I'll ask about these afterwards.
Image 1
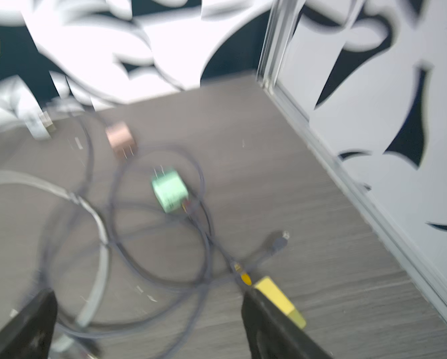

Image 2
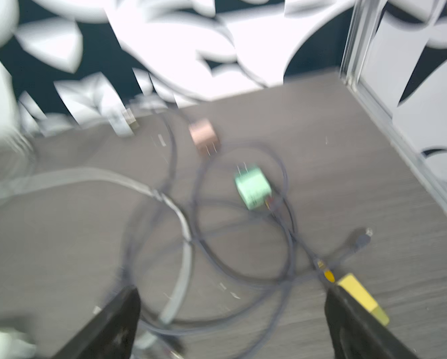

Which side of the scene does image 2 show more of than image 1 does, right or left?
Left
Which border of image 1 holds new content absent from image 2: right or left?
Right
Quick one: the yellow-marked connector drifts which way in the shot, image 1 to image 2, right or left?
Right
